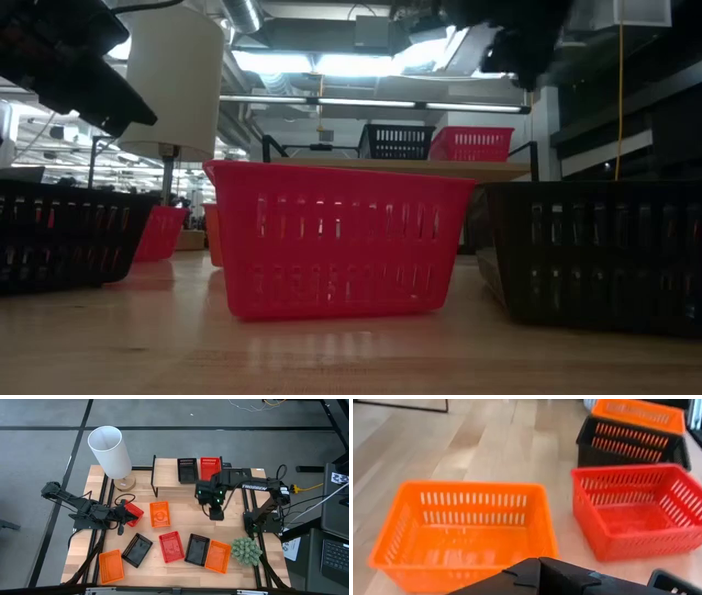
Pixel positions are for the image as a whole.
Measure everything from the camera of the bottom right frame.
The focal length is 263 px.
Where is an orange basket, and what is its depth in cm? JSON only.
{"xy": [463, 533], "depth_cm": 30.0}
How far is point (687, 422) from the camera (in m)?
0.561
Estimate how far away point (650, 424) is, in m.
0.489
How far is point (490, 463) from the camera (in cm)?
40.4
